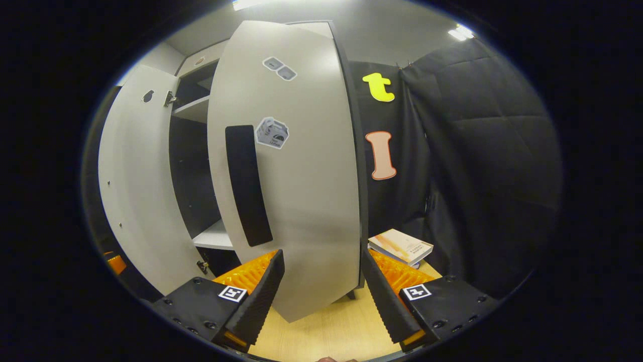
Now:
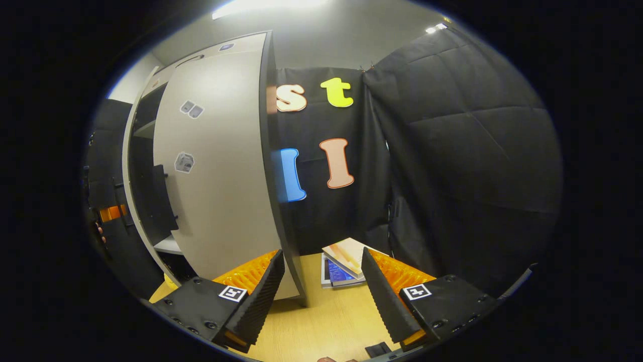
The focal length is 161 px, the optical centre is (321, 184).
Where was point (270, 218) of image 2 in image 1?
[357, 205]
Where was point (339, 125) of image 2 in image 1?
[383, 119]
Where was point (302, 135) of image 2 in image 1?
hidden
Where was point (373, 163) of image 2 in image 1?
[414, 157]
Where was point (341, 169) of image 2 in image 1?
[385, 161]
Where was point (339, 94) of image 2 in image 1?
[381, 89]
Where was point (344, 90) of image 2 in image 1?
[385, 85]
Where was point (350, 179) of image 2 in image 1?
[393, 171]
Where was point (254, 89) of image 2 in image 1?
[341, 76]
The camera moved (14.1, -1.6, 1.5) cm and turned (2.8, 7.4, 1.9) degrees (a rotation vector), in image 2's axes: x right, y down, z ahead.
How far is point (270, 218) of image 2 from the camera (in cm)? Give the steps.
Match in image 1: (357, 205)
Lens distortion: too large to triangulate
Depth: about 31.5 cm
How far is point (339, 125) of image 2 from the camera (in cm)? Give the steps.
Match in image 1: (383, 119)
Lens distortion: too large to triangulate
Depth: about 88.0 cm
